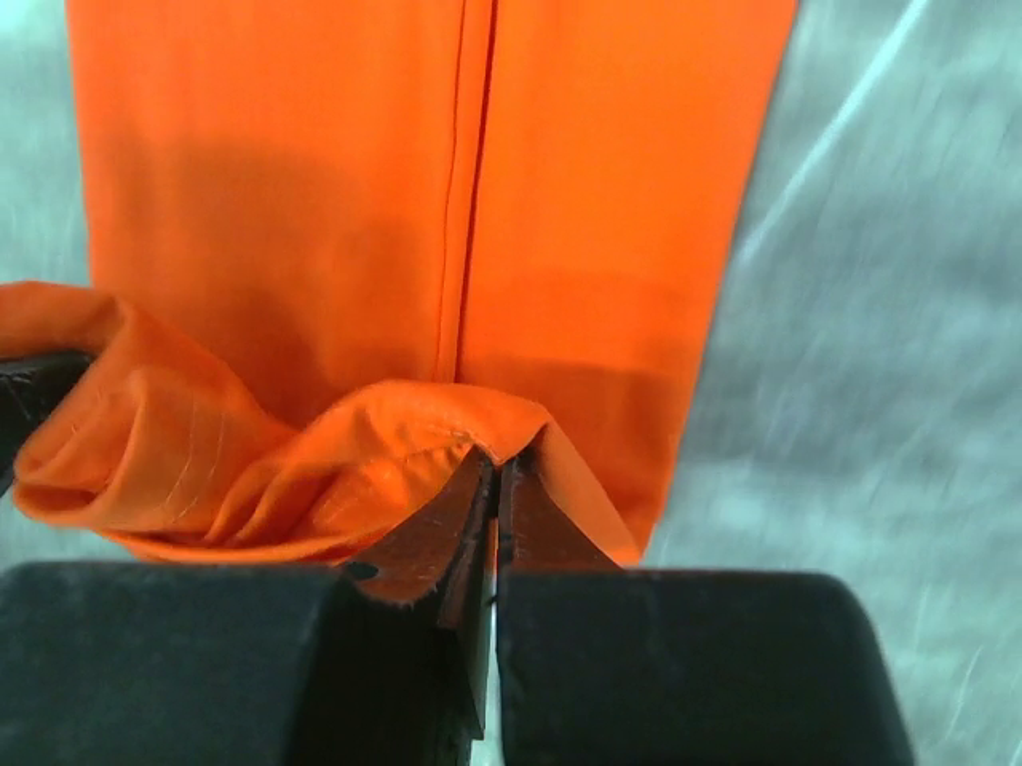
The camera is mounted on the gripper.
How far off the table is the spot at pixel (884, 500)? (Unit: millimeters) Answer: 0mm
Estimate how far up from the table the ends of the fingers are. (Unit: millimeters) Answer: 53mm
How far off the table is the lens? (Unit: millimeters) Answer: 186mm
